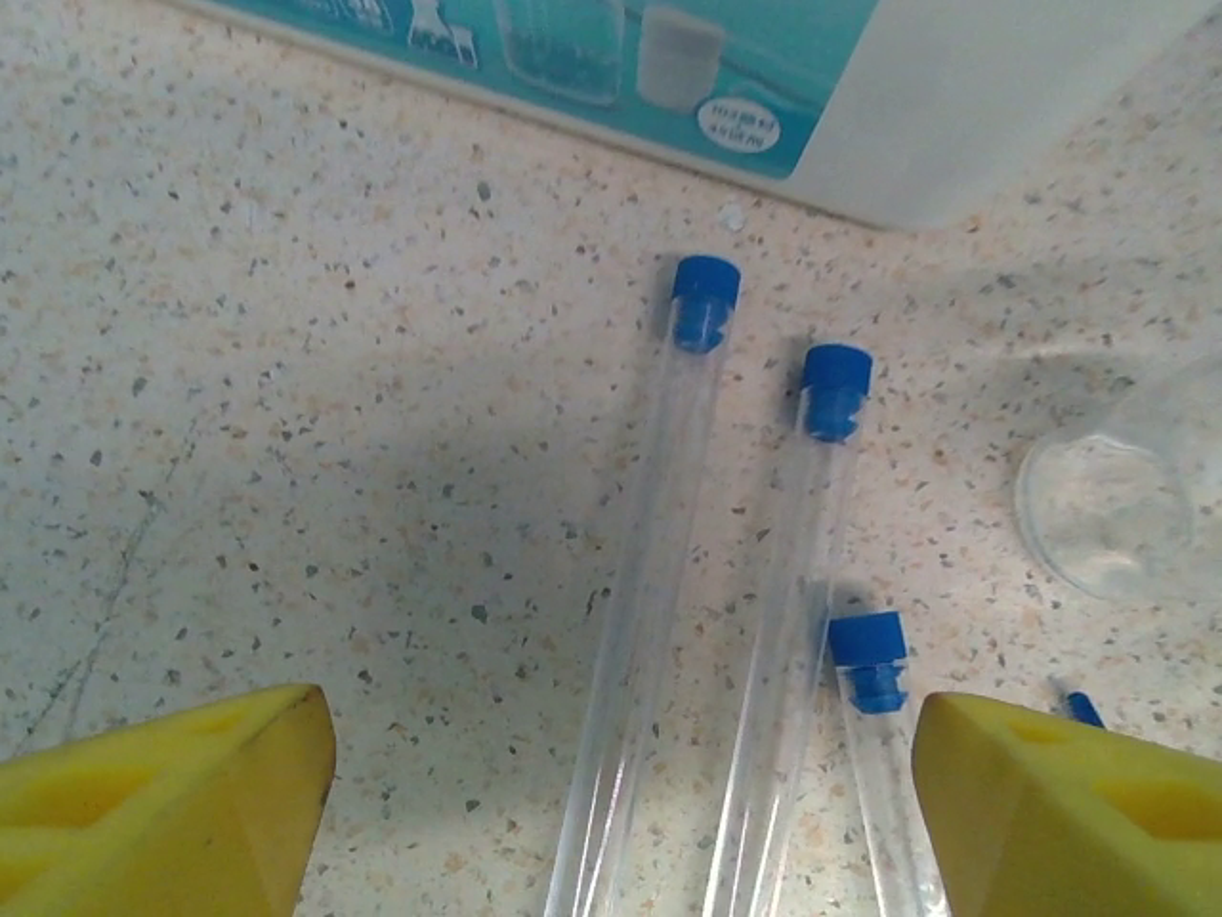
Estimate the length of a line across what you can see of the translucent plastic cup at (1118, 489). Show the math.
Actual size ≈ 4.9 cm
Endpoints: (1118, 402), (1118, 598)
Size in pixels = 598 − 402 = 196 px
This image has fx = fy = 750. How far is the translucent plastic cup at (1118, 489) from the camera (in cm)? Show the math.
Depth = focal length × actual size ÷ size in pixels = 750 × 4.9 ÷ 196 = 18.8 cm
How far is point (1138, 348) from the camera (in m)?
0.188
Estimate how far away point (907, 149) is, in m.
0.153
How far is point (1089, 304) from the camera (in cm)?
19.0
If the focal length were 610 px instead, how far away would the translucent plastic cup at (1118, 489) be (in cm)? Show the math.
Depth = focal length × actual size ÷ size in pixels = 610 × 4.9 ÷ 196 = 15.2 cm
